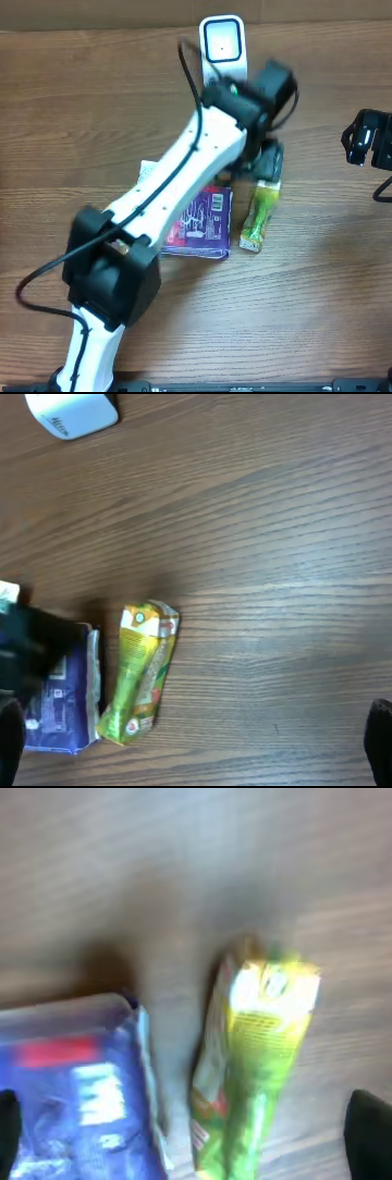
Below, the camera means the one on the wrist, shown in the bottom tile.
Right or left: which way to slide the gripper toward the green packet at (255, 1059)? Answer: Right.
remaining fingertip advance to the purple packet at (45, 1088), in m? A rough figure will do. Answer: 0.06 m.
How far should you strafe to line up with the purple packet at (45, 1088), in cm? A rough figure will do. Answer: Left: 6 cm.
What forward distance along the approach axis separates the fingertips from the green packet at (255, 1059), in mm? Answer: 64 mm.
